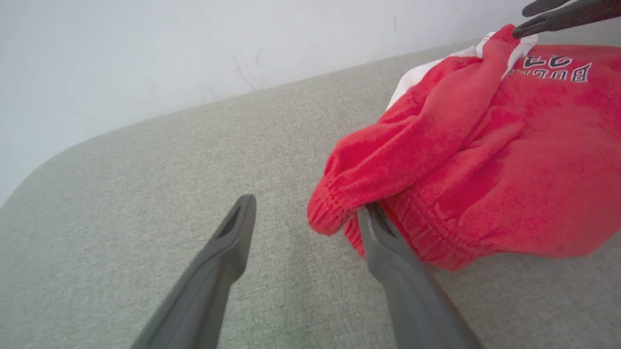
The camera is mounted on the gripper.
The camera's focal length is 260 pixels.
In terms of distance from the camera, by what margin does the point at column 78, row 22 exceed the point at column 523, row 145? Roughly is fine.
approximately 179 mm
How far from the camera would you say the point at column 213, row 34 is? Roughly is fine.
approximately 353 mm
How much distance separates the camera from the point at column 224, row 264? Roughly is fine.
approximately 77 mm
